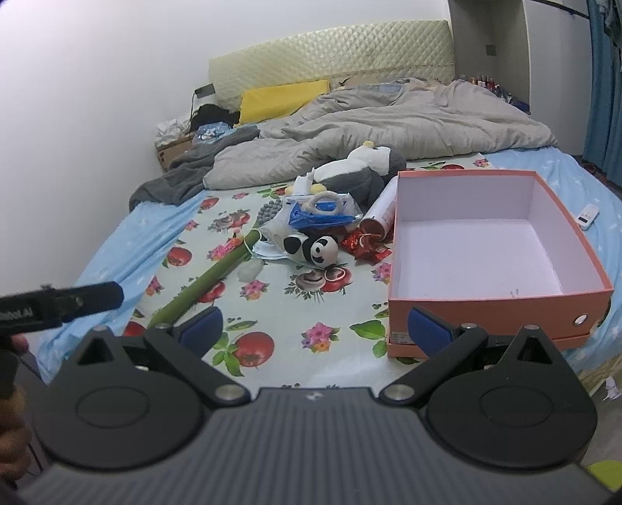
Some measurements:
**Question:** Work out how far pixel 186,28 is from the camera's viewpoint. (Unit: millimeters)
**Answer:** 1657 mm

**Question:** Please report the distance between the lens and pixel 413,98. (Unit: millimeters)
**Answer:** 1108 mm

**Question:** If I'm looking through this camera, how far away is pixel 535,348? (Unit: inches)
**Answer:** 2.7 in

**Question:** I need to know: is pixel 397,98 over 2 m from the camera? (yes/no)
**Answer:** No

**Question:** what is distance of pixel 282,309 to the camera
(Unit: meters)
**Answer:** 0.486 m

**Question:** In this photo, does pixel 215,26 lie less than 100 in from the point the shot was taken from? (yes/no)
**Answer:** Yes

